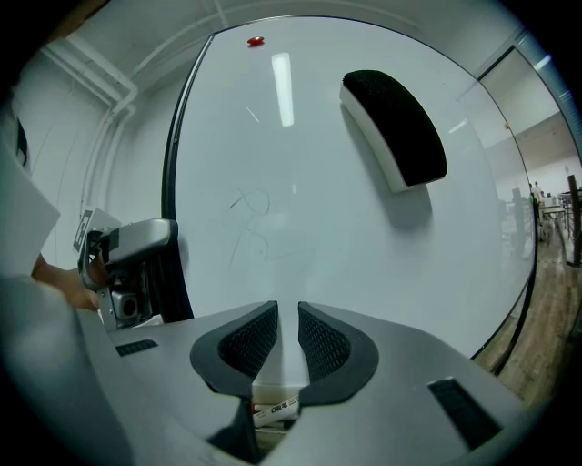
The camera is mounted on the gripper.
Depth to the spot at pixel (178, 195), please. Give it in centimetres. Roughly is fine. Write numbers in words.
eleven centimetres
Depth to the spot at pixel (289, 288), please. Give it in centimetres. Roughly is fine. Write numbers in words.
eleven centimetres
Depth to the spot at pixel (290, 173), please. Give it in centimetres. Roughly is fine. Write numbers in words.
eleven centimetres
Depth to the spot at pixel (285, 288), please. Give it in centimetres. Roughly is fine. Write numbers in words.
eleven centimetres
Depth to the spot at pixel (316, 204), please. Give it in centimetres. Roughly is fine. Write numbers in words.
ten centimetres
